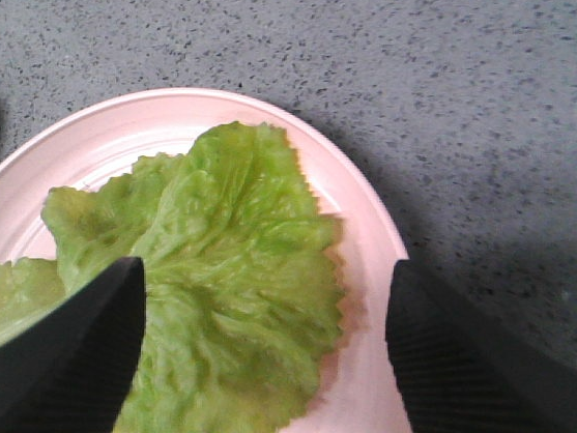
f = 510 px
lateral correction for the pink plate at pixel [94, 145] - left
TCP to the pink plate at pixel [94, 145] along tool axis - 113 mm
